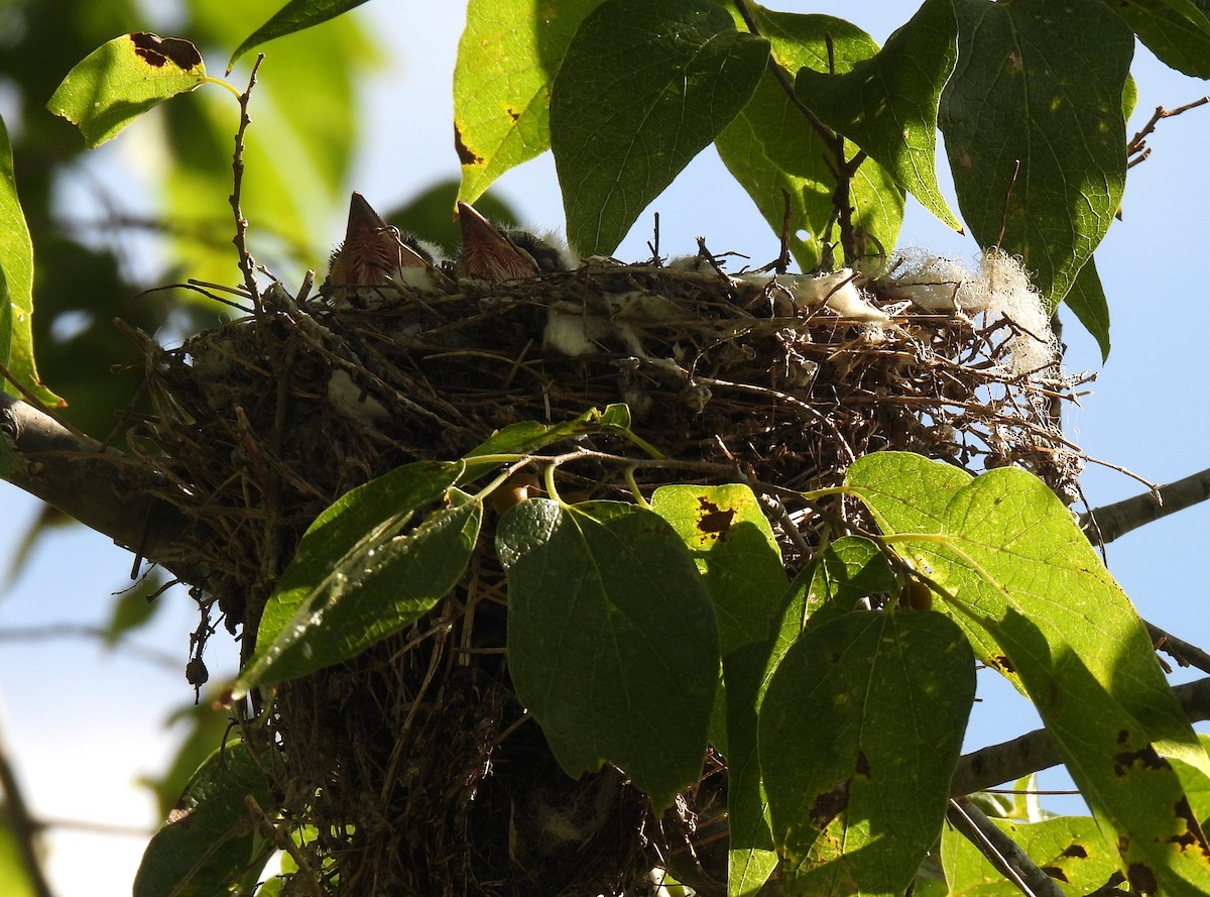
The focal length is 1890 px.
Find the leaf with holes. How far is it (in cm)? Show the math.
Location: (126, 83)
Edge pixels: (55, 114), (196, 48)
Size in pixels = √((196 - 55)² + (114 - 48)²) = 156 px
Real size ≈ 3.1 cm
Distance from the camera = focal length · real size / size in pixels = 1890 · 3.1 / 156 = 37.6 cm
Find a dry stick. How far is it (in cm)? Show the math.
Location: (237, 189)
Edge pixels: (256, 55), (256, 310)
Size in pixels = 310 - 55 = 255 px
Real size ≈ 5.2 cm
Distance from the camera = focal length · real size / size in pixels = 1890 · 5.2 / 255 = 38.5 cm
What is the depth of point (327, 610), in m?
0.266
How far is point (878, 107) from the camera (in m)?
0.336
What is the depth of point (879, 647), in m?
0.296
